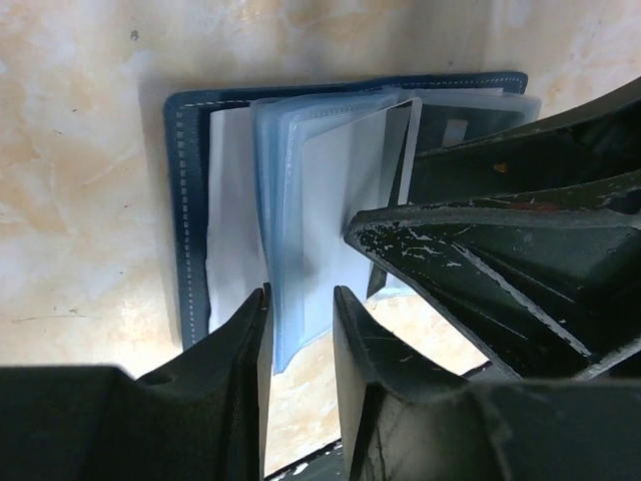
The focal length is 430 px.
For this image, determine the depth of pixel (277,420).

9.2 inches

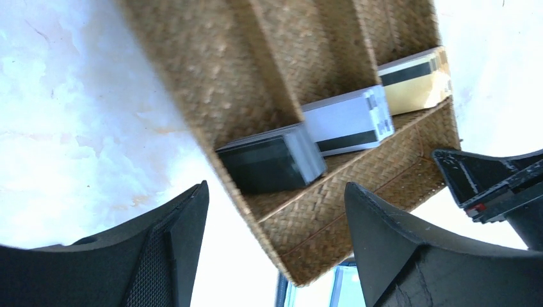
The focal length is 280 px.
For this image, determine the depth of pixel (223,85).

9.5 inches

